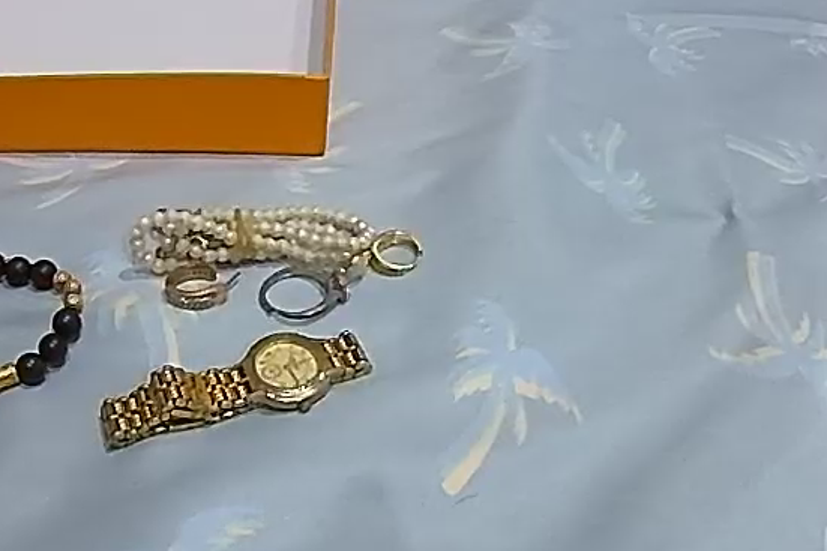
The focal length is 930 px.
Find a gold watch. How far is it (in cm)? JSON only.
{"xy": [288, 367], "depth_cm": 24.0}
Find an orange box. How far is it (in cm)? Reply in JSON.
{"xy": [138, 2], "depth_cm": 37.4}
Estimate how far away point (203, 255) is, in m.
0.26
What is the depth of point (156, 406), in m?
0.23
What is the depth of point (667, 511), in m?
0.21
